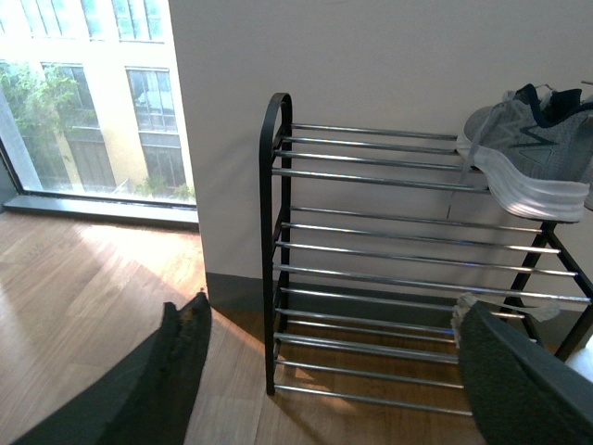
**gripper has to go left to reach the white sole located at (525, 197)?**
No.

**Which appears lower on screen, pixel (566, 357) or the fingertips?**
Pixel (566, 357).

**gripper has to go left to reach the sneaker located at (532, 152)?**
No.

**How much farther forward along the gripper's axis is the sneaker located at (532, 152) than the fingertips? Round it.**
25 centimeters.

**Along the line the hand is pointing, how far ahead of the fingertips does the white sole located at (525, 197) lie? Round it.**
23 centimeters.

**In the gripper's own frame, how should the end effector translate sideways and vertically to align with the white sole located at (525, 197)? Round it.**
Right by 20 centimeters / down by 7 centimeters.

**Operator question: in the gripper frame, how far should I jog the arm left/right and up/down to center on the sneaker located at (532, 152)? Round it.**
Right by 21 centimeters / down by 4 centimeters.

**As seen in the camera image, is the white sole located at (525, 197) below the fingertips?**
No.

